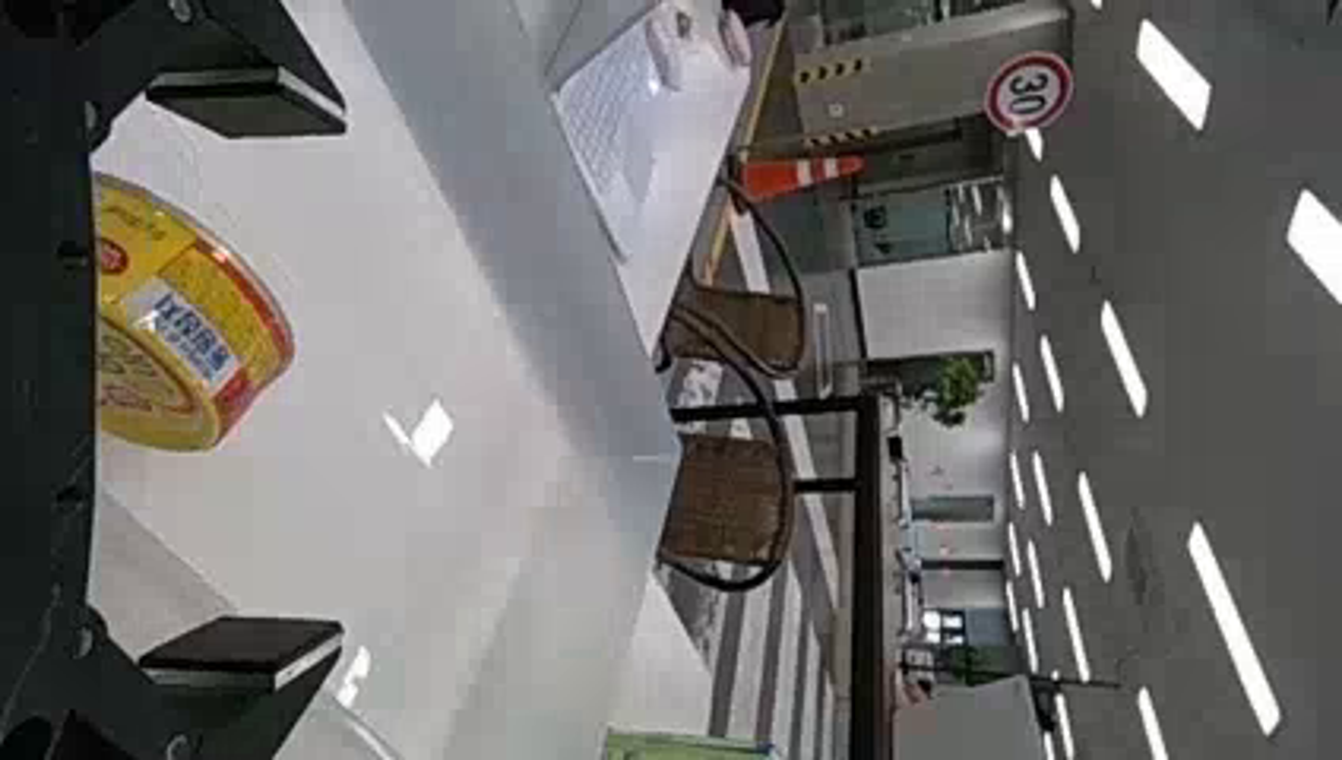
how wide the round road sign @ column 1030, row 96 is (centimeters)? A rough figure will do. 45 centimeters.
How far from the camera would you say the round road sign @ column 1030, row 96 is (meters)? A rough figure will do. 4.06 meters.
